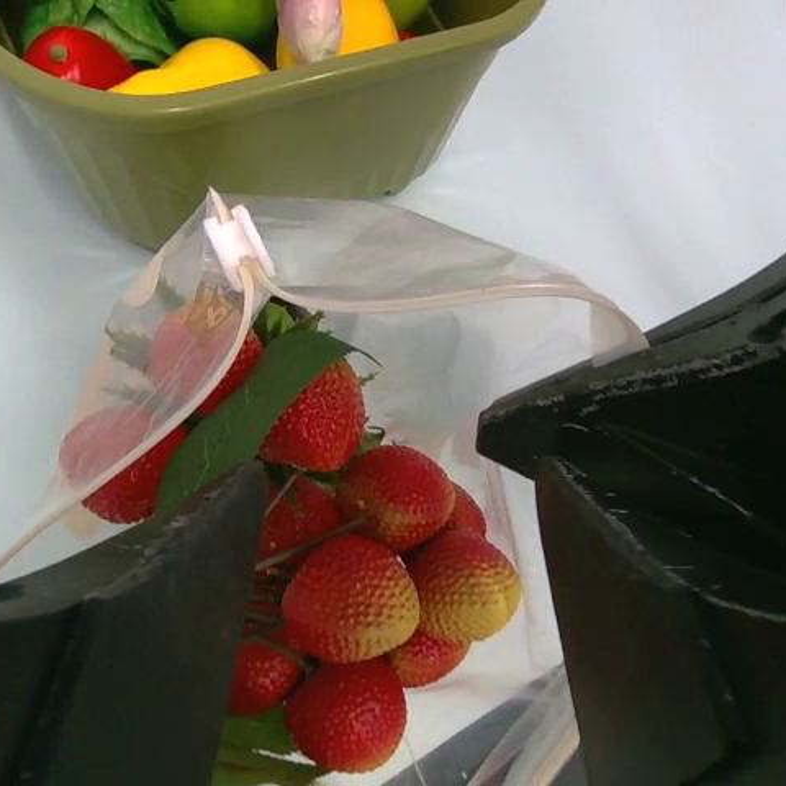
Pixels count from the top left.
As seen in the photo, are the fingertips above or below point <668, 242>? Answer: In the photo, the fingertips are below point <668, 242>.
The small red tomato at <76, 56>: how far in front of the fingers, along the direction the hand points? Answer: Still 8.6 inches.
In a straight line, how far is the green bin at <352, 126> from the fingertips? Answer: The green bin at <352, 126> is 9.1 inches away.
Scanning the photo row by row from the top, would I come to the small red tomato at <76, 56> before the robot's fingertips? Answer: Yes.
